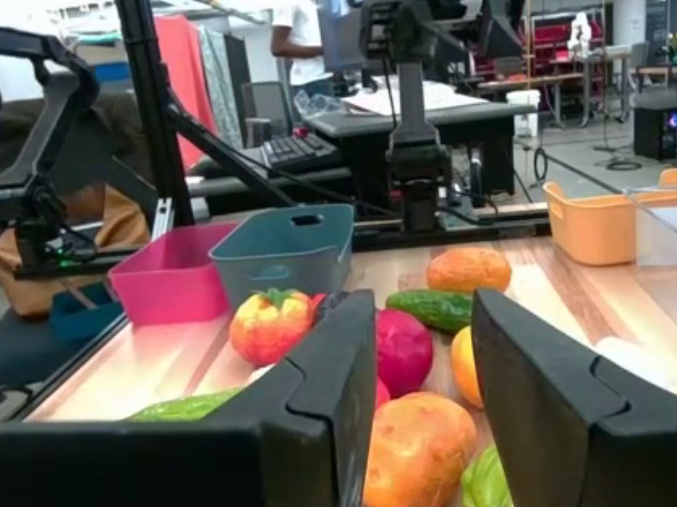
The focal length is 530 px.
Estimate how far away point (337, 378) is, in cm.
6.8
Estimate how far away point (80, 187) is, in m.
1.550
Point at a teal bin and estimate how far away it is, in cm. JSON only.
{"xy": [300, 259], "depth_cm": 55.1}
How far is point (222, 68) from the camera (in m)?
4.647
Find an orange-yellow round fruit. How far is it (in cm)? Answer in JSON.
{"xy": [467, 269], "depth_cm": 54.2}
